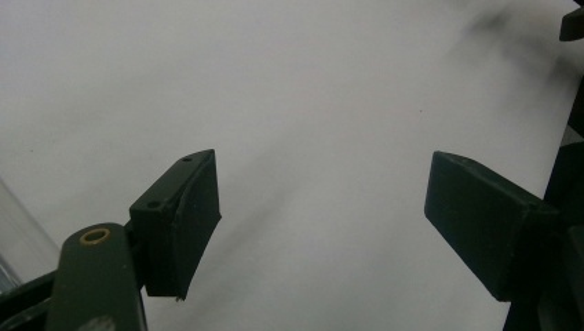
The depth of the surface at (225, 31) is 21 centimeters.
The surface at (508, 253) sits 7 centimeters from the camera.
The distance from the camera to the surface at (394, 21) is 27 centimeters.
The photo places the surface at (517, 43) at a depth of 31 centimeters.
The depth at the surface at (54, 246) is 13 centimeters.
